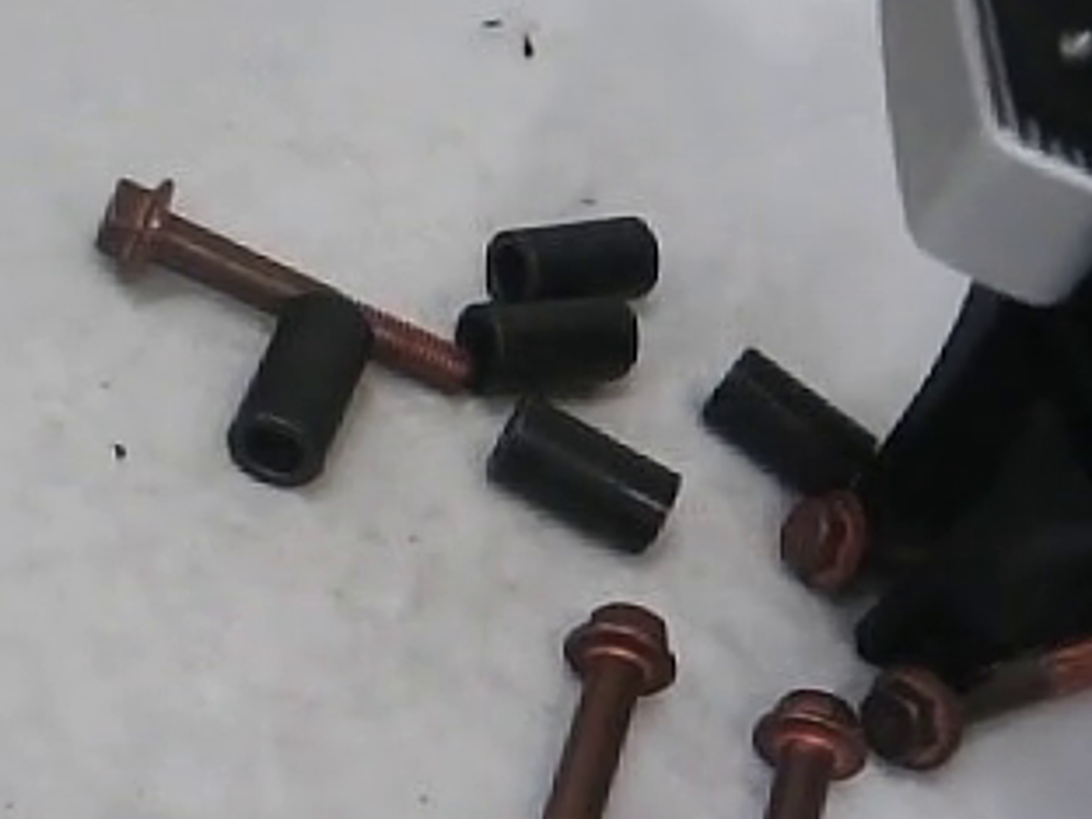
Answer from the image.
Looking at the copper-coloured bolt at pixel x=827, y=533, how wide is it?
About 1.8 cm
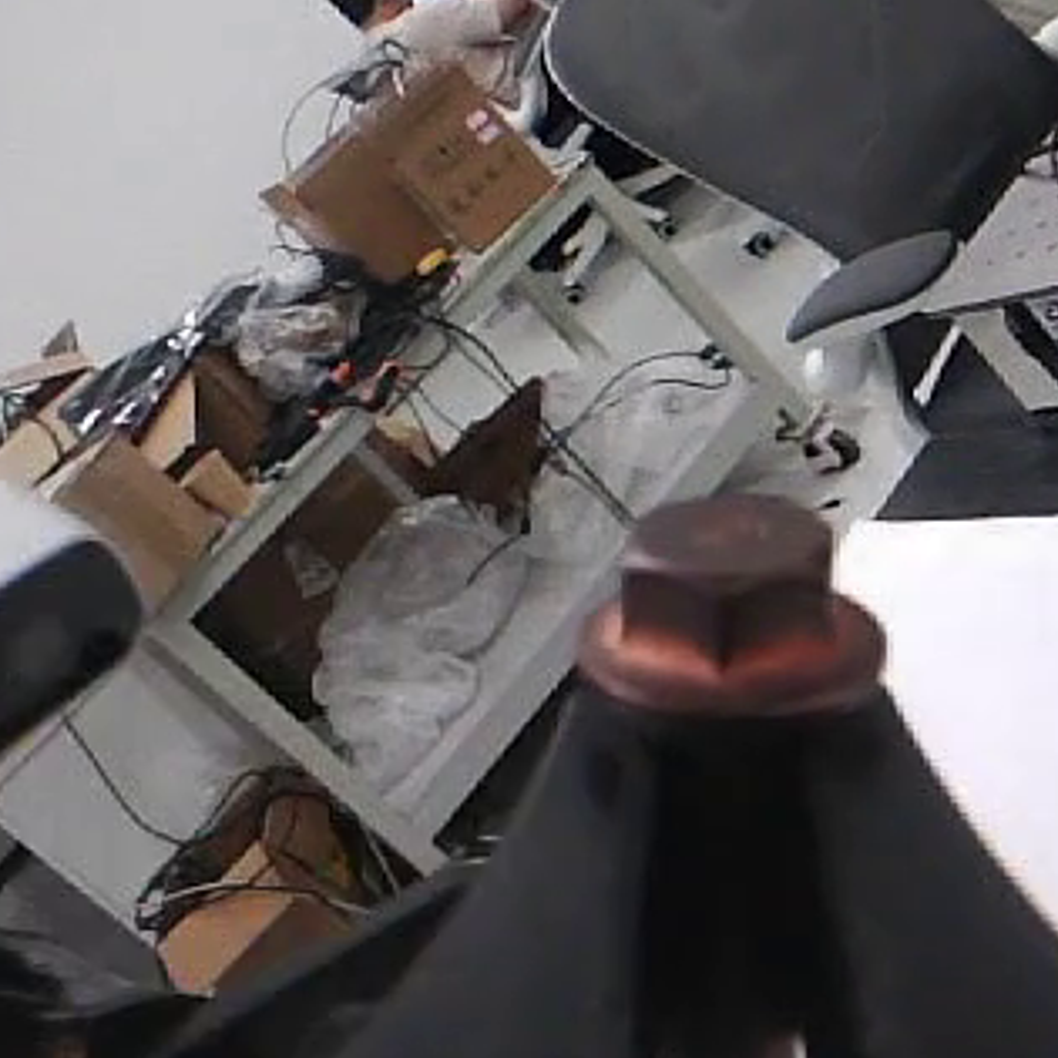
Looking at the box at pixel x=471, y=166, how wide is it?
About 20.7 cm
